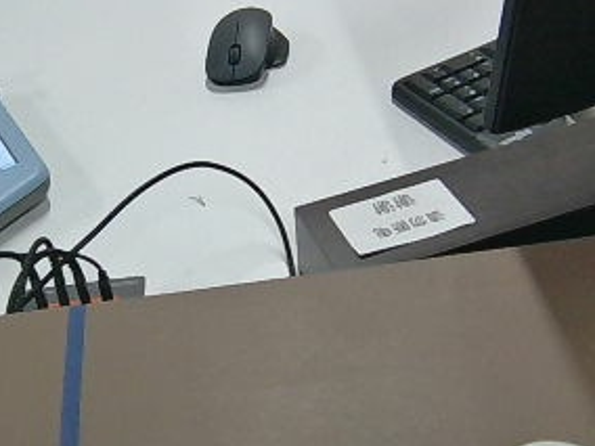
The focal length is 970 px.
Q1. Work out how far point (585, 21) is from the camera's viewpoint. [centimeters] No need to be exact. Just the number.
A1. 55

Q2. Distance of point (568, 417) from the lens in centimeters? No need to be exact. Just the number.
A2. 47

Q3. Is point (170, 271) located more distant from the camera compared to point (174, 101)? True or false?
A3. false

Q4. Please tell me the depth of point (267, 72) as seen from the camera. [centimeters] No need to be exact. Just the number.
A4. 90

Q5. Can you tell how far point (399, 421) is from the camera in centimeters? No need to be exact. Just the number.
A5. 47

